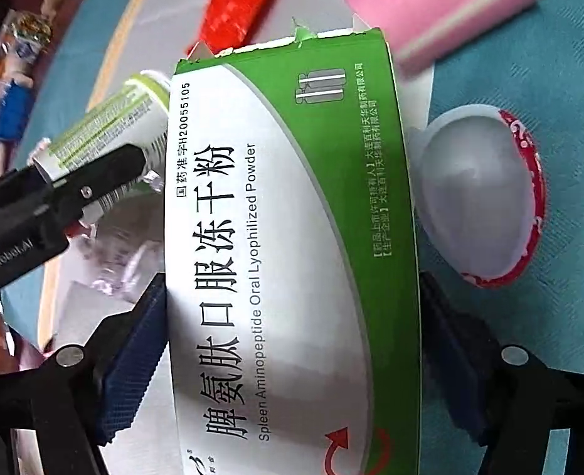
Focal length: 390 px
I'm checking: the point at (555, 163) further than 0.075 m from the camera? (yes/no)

Yes.

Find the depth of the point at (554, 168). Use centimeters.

13.7 cm.

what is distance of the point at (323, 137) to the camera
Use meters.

0.103 m.

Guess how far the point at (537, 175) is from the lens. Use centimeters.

11.9 cm.

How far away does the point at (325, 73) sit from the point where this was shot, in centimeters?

10.4 cm.

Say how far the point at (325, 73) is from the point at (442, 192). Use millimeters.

73 mm.

